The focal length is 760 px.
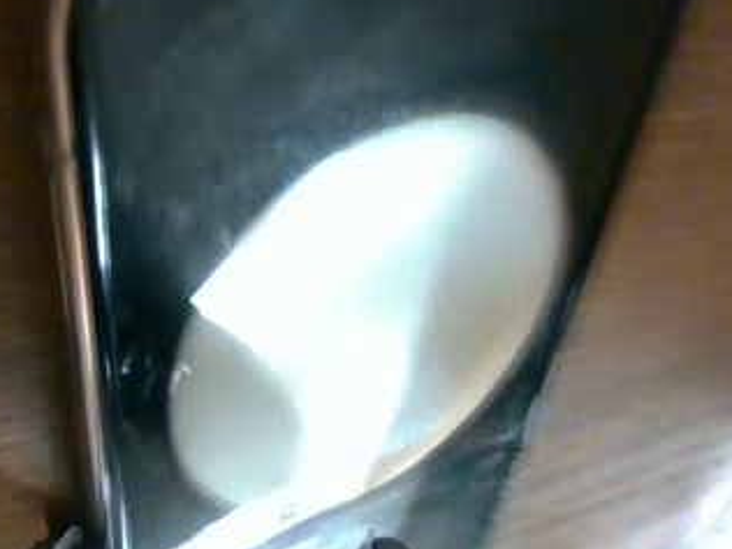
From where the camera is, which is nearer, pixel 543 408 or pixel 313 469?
pixel 313 469

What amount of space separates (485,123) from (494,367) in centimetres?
4.0

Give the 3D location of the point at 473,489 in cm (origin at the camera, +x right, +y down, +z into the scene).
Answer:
(1.7, 3.6, 12.7)

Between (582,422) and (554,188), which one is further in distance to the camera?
(582,422)

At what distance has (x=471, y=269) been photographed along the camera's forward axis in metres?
0.094

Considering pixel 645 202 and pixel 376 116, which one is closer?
pixel 376 116

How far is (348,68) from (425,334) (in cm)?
3.9

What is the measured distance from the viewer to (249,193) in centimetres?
6.9

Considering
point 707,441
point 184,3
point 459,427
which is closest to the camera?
point 184,3

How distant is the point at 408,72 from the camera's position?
7.2cm

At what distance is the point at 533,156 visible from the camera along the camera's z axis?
0.089 meters

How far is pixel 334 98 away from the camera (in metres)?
0.069

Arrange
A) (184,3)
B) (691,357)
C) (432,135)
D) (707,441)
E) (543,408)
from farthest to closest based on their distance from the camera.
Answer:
(707,441) → (691,357) → (543,408) → (432,135) → (184,3)

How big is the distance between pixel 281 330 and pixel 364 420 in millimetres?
24

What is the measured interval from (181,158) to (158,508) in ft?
0.145

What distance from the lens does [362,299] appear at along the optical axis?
85 millimetres

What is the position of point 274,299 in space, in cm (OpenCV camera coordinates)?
(-1.0, 0.3, 7.7)

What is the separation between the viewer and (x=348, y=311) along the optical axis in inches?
3.34

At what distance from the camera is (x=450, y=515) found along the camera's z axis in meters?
0.127

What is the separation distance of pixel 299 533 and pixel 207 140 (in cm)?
6.3

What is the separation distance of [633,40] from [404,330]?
0.132 ft

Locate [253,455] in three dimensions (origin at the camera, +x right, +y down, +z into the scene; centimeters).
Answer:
(-1.4, 2.2, 8.9)

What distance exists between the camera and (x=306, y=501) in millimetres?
101
